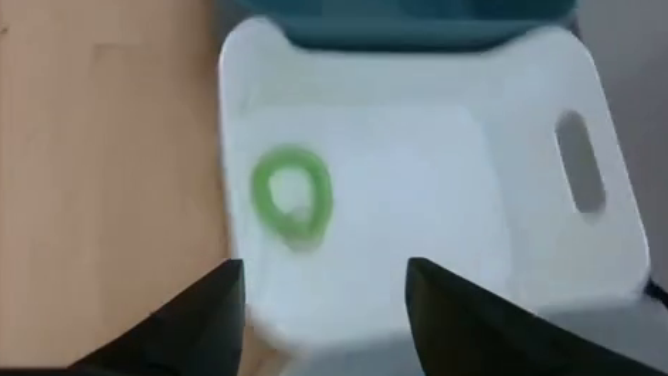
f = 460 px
Is the green keychain inside 80 mm of the manipulator's finger tips? Return a boolean.
Answer:
false
